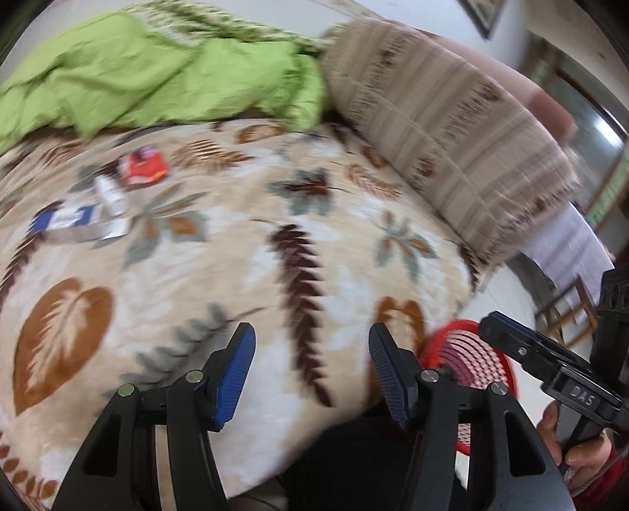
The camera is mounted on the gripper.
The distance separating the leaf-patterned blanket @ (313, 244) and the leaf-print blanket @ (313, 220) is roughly 5 cm.
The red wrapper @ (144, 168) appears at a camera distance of 31 cm.
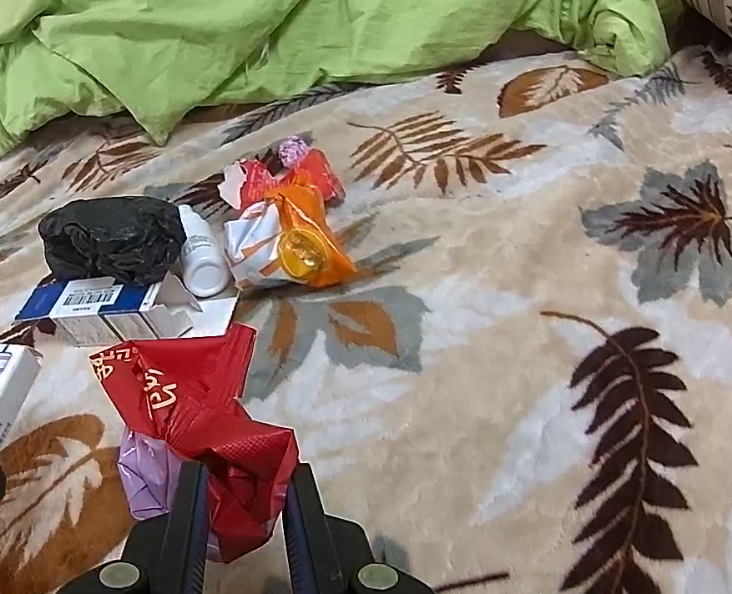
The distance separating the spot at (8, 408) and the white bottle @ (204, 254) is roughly 17 cm.
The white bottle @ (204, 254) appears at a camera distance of 30 cm.
